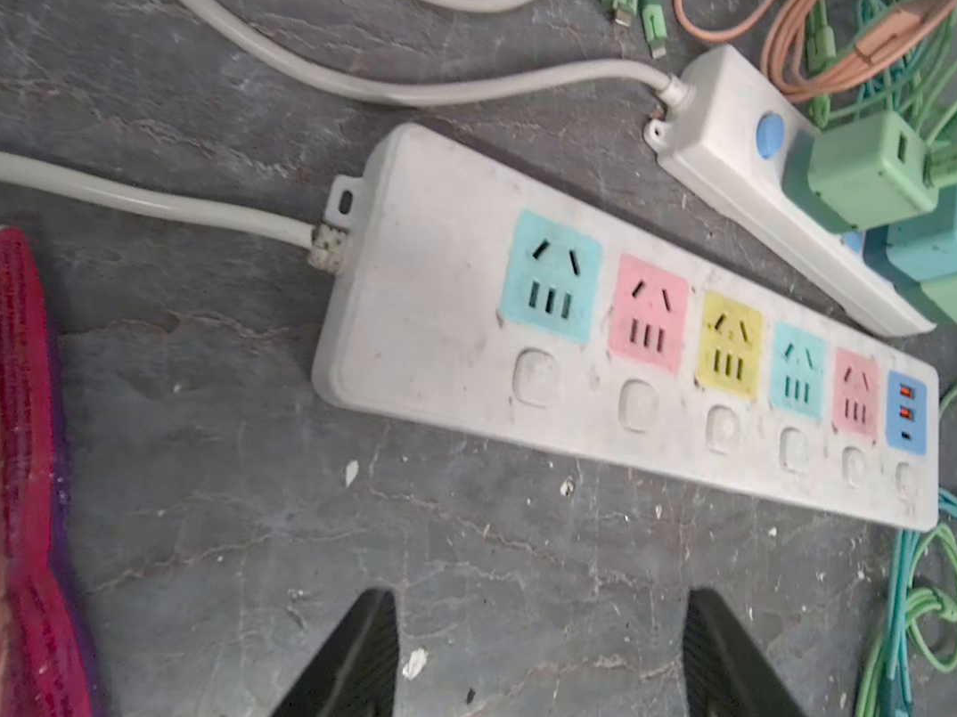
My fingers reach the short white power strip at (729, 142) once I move 82 mm to the right, 27 mm up and 183 mm forward.
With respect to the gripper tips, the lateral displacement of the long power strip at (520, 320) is 3 mm to the left.
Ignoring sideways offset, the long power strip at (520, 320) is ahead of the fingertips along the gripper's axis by 98 mm.
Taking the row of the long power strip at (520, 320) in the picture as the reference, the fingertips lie below it.
